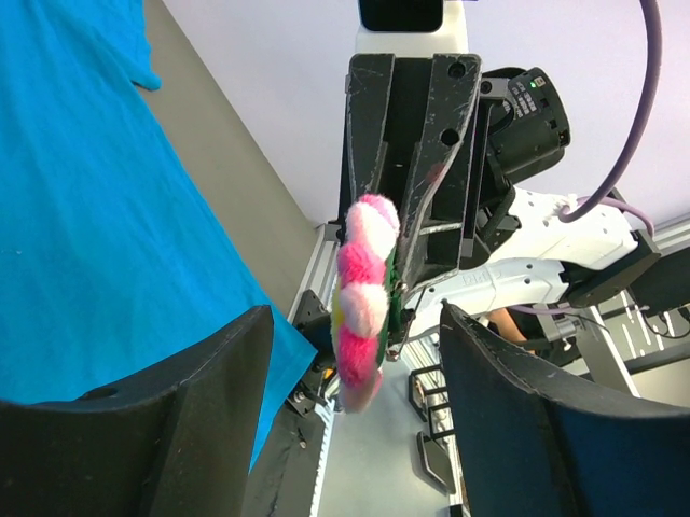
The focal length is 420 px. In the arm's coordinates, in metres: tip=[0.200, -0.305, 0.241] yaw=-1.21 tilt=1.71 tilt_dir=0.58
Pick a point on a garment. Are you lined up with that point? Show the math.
Garment: at (87, 215)
Spot straight below the gripper: (353, 313)
Error right in the picture ≈ -0.065 m
Error up in the picture ≈ 0.184 m
Picture right, in the arm's axes = (cos(yaw), sin(yaw)) = (cos(-1.21), sin(-1.21)) = (0.353, -0.936)
Picture up, in the arm's axes = (-sin(yaw), cos(yaw)) = (0.936, 0.353)
Move = error right * picture right + error up * picture up = -0.065 * (0.353, -0.936) + 0.184 * (0.936, 0.353) = (0.149, 0.126) m
Target = tip + move = (0.200, -0.305) + (0.149, 0.126) = (0.349, -0.179) m
Distance to move = sqrt(0.149^2 + 0.126^2) = 0.195 m
Lined up (within 0.02 m)? 0.195 >= 0.02, so no
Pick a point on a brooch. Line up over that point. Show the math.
Brooch: at (366, 303)
Spot straight below the gripper: (353, 313)
Error right in the picture ≈ -0.025 m (as if seen from straight overhead; perspective puts the point's pixel right of the landing spot)
Error up in the picture ≈ -0.031 m (as if seen from straight overhead; perspective puts the point's pixel above the landing spot)
Picture right, in the arm's axes = (cos(yaw), sin(yaw)) = (cos(-1.21), sin(-1.21)) = (0.353, -0.936)
Picture up, in the arm's axes = (-sin(yaw), cos(yaw)) = (0.936, 0.353)
Move = error right * picture right + error up * picture up = -0.025 * (0.353, -0.936) + (-0.031) * (0.936, 0.353) = (-0.038, 0.012) m
Target = tip + move = (0.200, -0.305) + (-0.038, 0.012) = (0.162, -0.293) m
Distance to move = sqrt((-0.038)^2 + 0.012^2) = 0.040 m
Lined up already (within 0.02 m)? 0.040 >= 0.02, so no
